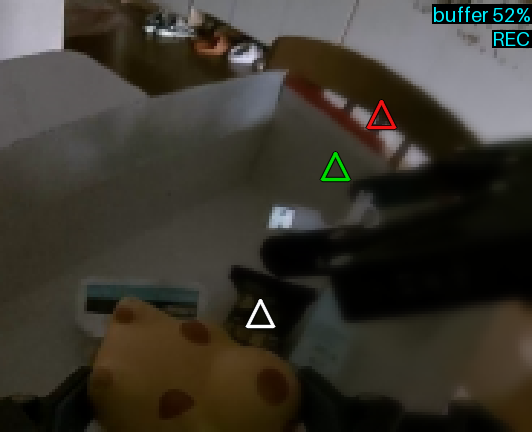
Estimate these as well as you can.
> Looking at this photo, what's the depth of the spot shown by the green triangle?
301 millimeters
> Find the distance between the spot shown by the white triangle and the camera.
256 millimeters
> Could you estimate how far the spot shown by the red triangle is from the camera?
622 millimeters
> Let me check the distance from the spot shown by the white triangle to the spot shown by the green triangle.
115 millimeters
